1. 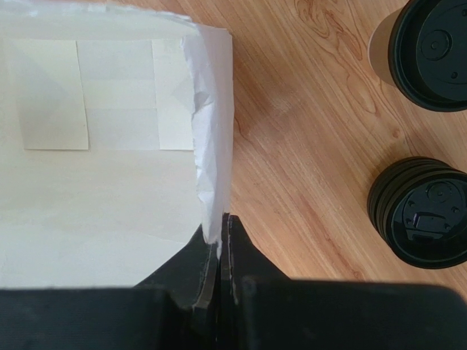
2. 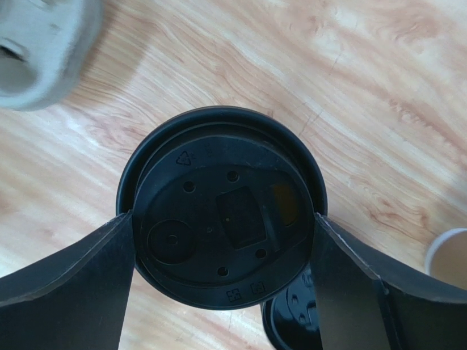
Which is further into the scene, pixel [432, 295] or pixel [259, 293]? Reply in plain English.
Pixel [259, 293] lies farther out.

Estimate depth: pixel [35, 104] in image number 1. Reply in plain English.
Depth: 0.343 m.

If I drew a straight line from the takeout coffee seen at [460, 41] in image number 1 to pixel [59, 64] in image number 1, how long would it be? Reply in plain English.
Estimated: 0.324 m.

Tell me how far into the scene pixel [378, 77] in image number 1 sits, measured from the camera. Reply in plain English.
0.345 m.

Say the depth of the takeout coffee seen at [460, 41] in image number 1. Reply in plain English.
It's roughly 0.240 m from the lens.

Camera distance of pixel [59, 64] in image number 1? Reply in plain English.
Somewhere near 0.335 m.

